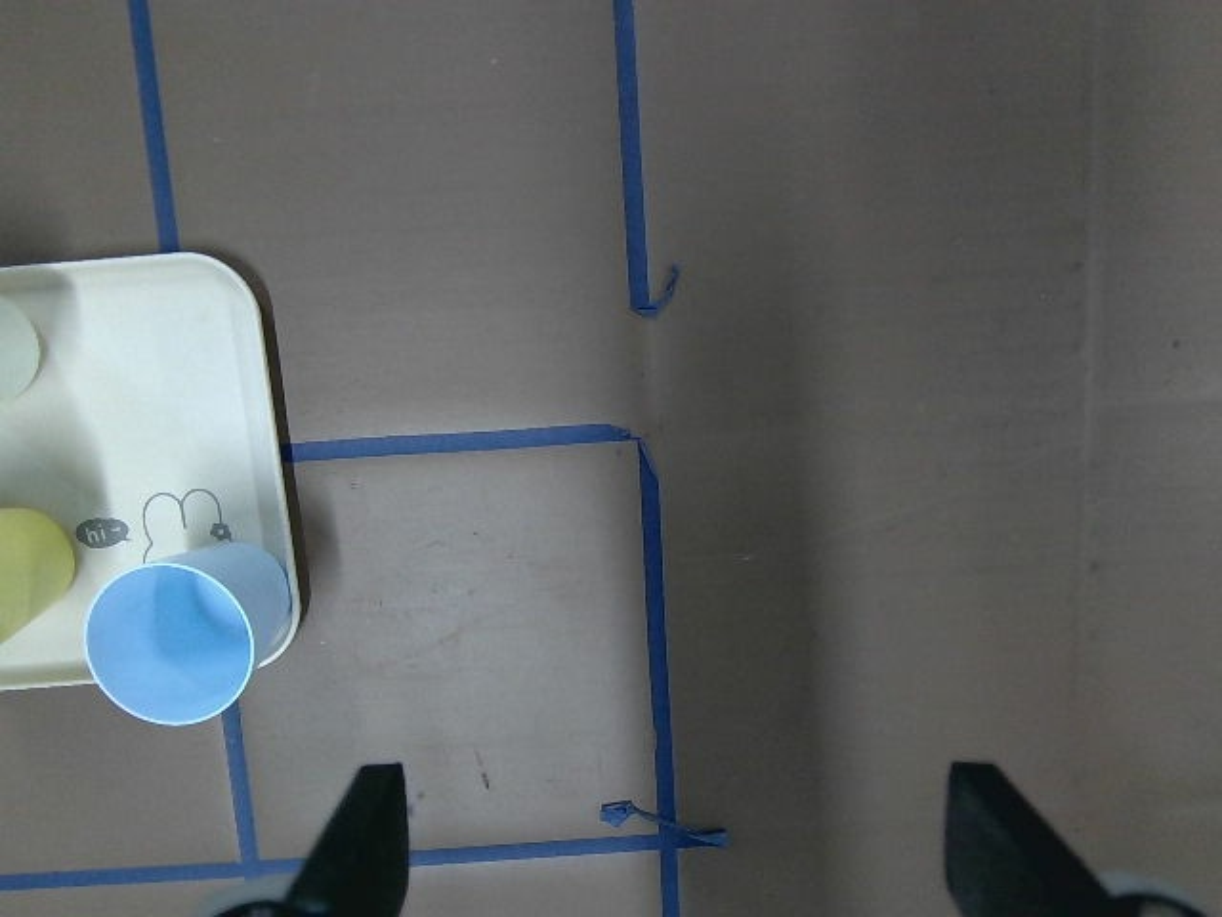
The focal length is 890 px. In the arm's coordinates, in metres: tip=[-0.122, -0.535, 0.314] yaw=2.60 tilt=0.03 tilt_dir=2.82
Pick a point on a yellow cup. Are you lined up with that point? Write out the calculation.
Yellow cup: at (35, 549)
Where the gripper would land: (626, 505)
Offset right in the image ≈ -0.295 m
Offset up in the image ≈ -0.010 m
Image right, in the arm's axes = (cos(yaw), sin(yaw)) = (cos(2.60), sin(2.60)) = (-0.857, 0.516)
Image up, in the arm's axes = (-sin(yaw), cos(yaw)) = (-0.516, -0.857)
Move = offset right × image right + offset up × image up = -0.295 × (-0.857, 0.516) + (-0.010) × (-0.516, -0.857) = (0.258, -0.144) m
Goal = tip + move = (-0.122, -0.535) + (0.258, -0.144) = (0.136, -0.679) m
Length of the move = √(0.258² + (-0.144)²) = 0.295 m
Lined up (within 0.02 m)? 0.295 ≥ 0.02, so no
